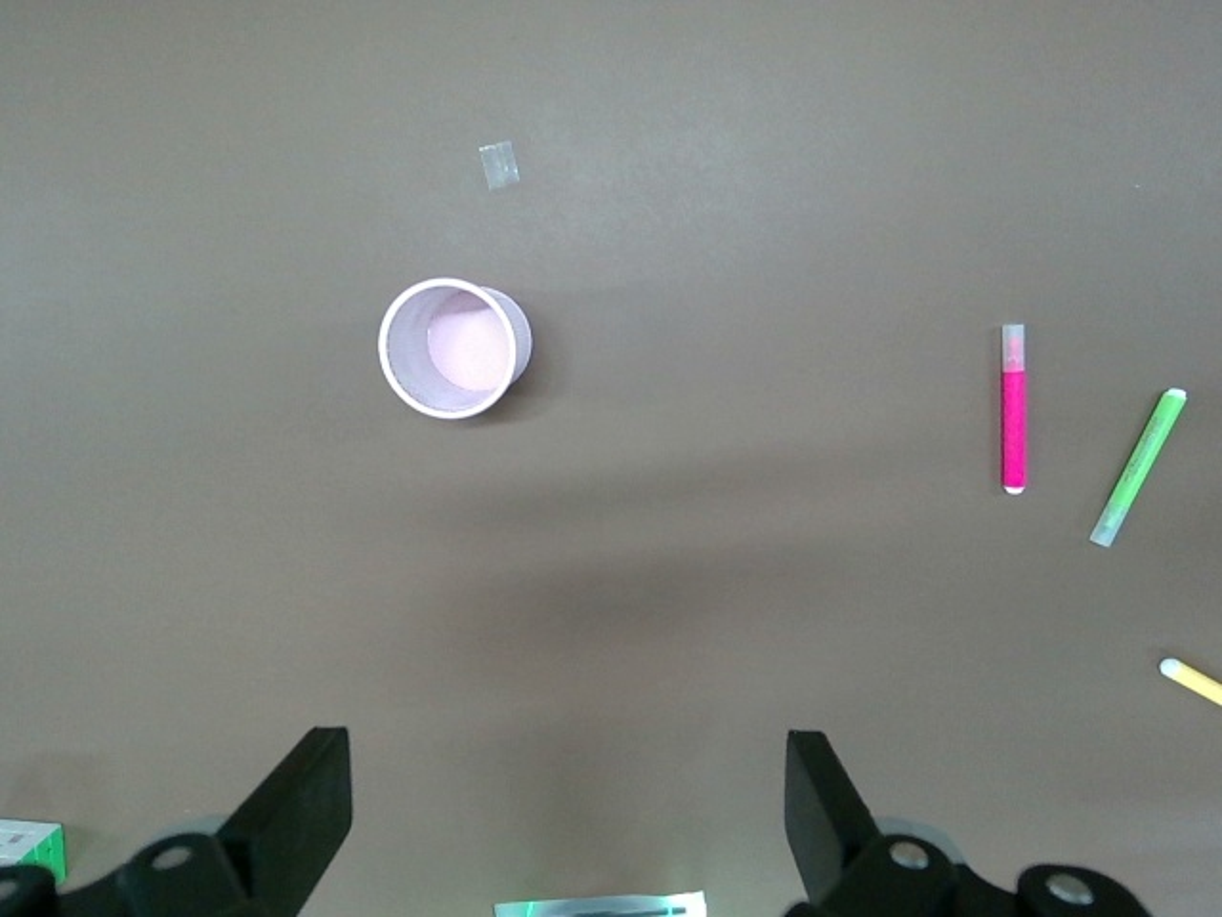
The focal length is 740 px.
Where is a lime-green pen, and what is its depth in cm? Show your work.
Location: (1173, 400)
Edges: (1098, 543), (1179, 389)
Span in pixels = √((1179 − 1098)² + (543 − 389)²) = 174 px
Physical span ≈ 13.0 cm
Depth = focal length × physical span / span in pixels = 740 × 13.0 / 174 = 55.3 cm
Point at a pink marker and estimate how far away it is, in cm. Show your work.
Location: (1012, 333)
Edges: (1014, 325), (1014, 493)
Span in pixels = 493 − 325 = 168 px
Physical span ≈ 13.0 cm
Depth = focal length × physical span / span in pixels = 740 × 13.0 / 168 = 57.3 cm
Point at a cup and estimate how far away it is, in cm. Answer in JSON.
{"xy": [455, 335], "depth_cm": 56.5}
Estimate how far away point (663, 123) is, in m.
0.535
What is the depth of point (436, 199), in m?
0.551
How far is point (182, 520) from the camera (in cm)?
61.0
